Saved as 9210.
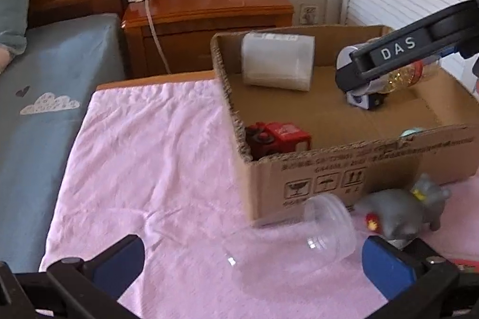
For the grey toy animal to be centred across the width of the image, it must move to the left.
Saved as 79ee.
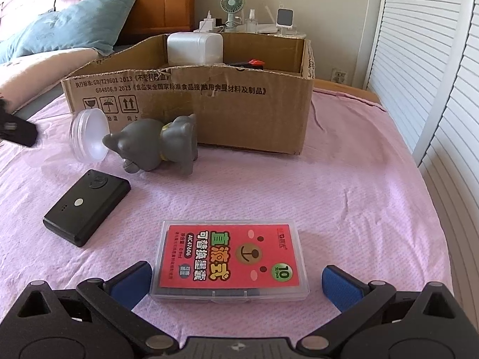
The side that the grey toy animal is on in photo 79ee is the left.
